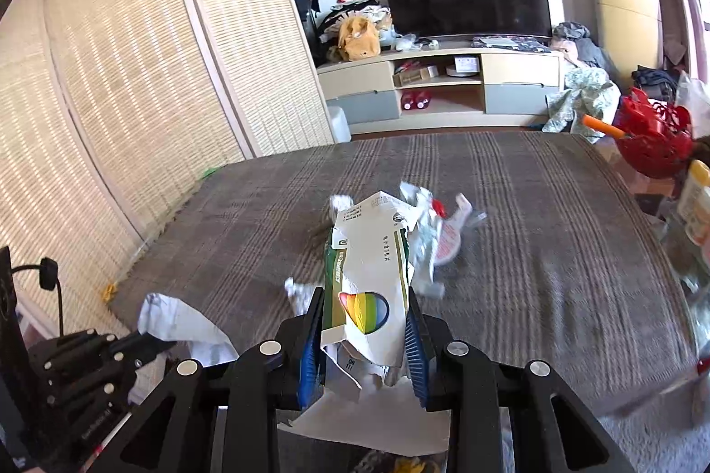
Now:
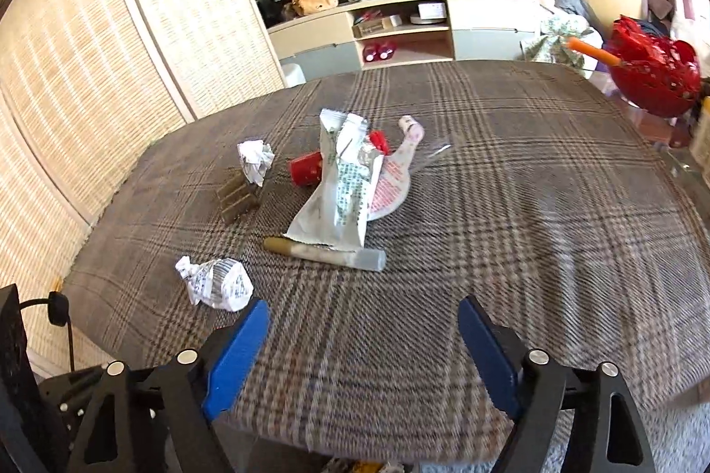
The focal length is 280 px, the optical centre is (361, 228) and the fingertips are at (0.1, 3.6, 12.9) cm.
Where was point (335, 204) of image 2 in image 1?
[415, 253]
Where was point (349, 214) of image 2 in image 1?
[423, 261]
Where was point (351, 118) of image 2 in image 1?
[421, 191]
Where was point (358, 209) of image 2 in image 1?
[429, 258]
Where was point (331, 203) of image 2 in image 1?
[413, 253]
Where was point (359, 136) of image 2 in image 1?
[427, 205]
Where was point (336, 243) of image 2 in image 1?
[414, 278]
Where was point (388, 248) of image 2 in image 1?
[446, 284]
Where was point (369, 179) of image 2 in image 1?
[436, 237]
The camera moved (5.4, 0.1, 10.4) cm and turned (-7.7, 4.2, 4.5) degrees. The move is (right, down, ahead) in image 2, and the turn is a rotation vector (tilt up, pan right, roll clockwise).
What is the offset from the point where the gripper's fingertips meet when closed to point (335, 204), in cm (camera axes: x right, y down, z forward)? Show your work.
Match in image 1: (415, 253)
Lens distortion: small
Corrected for the turn = (415, 253) rotated by (7.7, -4.2, -4.5) degrees = (394, 212)
Disparity in x = 394 - 335 = 59 px
Pixels from centre = 394 - 361 = 33 px
Depth = (focal length * move right - pixels from centre * move ahead) / disparity = (280 * 5.4 - 33 * 10.4) / 59 = (1512 - 343.2) / 59 = 1168.8 / 59 = 19.8 cm
Right of the camera = (x - centre x) * depth / focal length = (335 - 361) * 19.8 / 280 = -1.8 cm
Down from the camera = (y - centre y) * depth / focal length = (204 - 228) * 19.8 / 280 = -1.7 cm
Offset = (right, down, depth) - fingertips = (-1.8, -1.7, 19.8) - (0.1, 3.6, 12.9) = (-1.9, -5.3, 6.9) cm
Is that point where the fingertips would close? no
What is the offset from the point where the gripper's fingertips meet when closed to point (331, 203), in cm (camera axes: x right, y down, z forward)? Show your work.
Match in image 1: (413, 253)
Lens distortion: small
Corrected for the turn = (413, 253) rotated by (7.7, -4.2, -4.5) degrees = (392, 212)
Disparity in x = 392 - 331 = 61 px
Pixels from centre = 392 - 361 = 31 px
Depth = (focal length * move right - pixels from centre * move ahead) / disparity = (280 * 5.4 - 31 * 10.4) / 61 = (1512 - 322.4) / 61 = 1189.6 / 61 = 19.5 cm
Right of the camera = (x - centre x) * depth / focal length = (331 - 361) * 19.5 / 280 = -2.1 cm
Down from the camera = (y - centre y) * depth / focal length = (203 - 228) * 19.5 / 280 = -1.7 cm
Offset = (right, down, depth) - fingertips = (-2.1, -1.7, 19.5) - (0.1, 3.6, 12.9) = (-2.2, -5.3, 6.6) cm
Is that point where the fingertips would close? no
